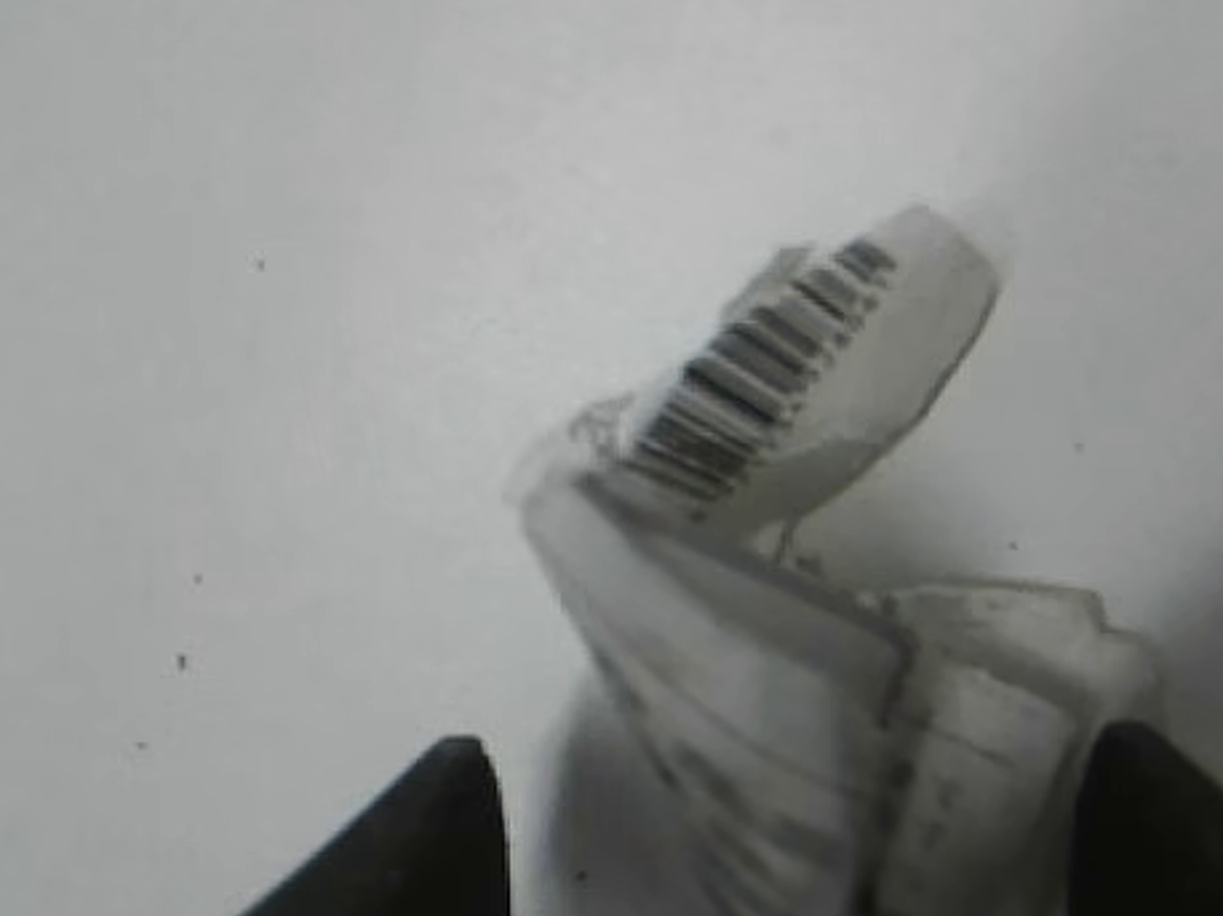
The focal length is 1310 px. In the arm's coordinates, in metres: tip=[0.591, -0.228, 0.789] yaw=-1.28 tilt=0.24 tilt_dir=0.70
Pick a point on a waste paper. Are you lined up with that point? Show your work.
Waste paper: at (839, 749)
Where the gripper would land: (793, 840)
Gap right in the picture ≈ 0.006 m
Gap up in the picture ≈ 0.017 m
Picture right, in the arm's axes = (cos(yaw), sin(yaw)) = (cos(-1.28), sin(-1.28)) = (0.287, -0.958)
Picture up, in the arm's axes = (-sin(yaw), cos(yaw)) = (0.958, 0.287)
Move = gap right * picture right + gap up * picture up = 0.006 * (0.287, -0.958) + 0.017 * (0.958, 0.287) = (0.018, -0.001) m
New position = tip + move = (0.591, -0.228) + (0.018, -0.001) = (0.609, -0.229) m
Length of the move = sqrt(0.018^2 + (-0.001)^2) = 0.018 m
Lined up (within 0.02 m)? 0.018 < 0.02, so yes
